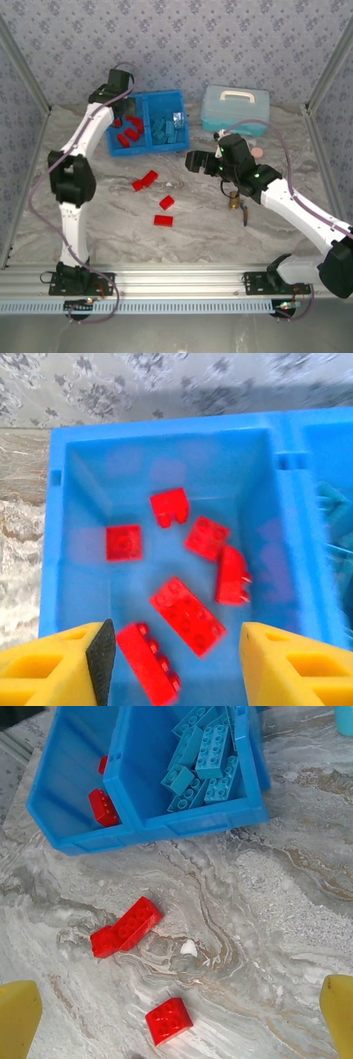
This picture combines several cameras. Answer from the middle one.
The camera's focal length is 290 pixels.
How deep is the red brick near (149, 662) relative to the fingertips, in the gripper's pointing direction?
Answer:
8.5 cm
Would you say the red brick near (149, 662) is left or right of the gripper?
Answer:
left
